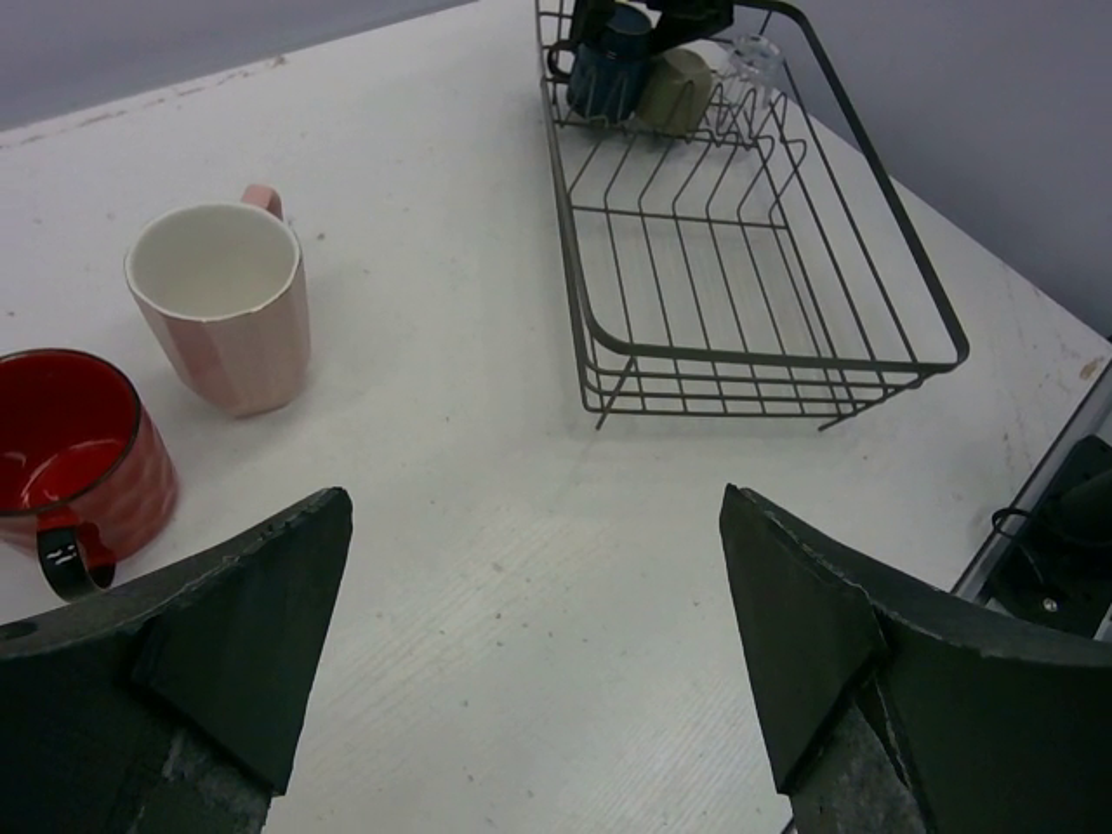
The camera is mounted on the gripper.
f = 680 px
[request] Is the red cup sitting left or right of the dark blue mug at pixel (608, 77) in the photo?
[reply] Left
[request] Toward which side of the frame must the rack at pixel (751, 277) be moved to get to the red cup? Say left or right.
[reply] Left
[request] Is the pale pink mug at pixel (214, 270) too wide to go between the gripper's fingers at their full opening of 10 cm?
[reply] No
